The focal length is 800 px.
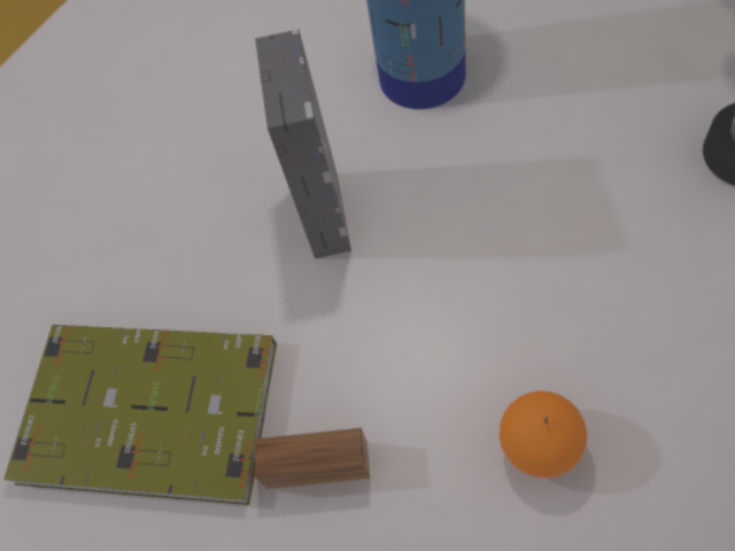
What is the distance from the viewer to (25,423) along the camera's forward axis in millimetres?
658

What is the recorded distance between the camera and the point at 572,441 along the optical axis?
0.563 m

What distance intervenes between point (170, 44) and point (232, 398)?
43.2 cm

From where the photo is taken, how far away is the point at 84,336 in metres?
0.689

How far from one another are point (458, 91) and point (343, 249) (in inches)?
8.20

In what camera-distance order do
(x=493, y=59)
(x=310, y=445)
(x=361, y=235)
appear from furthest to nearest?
(x=493, y=59), (x=361, y=235), (x=310, y=445)

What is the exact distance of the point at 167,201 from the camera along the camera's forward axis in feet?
2.526

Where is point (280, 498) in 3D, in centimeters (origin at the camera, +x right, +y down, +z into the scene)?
(-6.8, 17.4, 62.1)

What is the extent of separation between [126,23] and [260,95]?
0.664 feet

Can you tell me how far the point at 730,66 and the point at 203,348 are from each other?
0.561 meters

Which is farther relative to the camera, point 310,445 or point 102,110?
point 102,110

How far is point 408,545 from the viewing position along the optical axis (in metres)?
0.593

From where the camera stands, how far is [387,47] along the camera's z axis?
0.725 m

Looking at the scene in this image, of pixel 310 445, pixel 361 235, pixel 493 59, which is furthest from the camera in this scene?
pixel 493 59

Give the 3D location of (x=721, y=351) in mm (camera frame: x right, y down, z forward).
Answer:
(281, 61, 634)

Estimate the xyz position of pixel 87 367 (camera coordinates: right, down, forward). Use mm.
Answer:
(-238, 79, 675)

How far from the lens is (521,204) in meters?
0.720

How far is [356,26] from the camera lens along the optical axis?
0.848 metres

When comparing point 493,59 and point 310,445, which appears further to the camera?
point 493,59

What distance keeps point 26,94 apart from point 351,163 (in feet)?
1.240

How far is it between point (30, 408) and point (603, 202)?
525 millimetres

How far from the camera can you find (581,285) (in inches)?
26.60
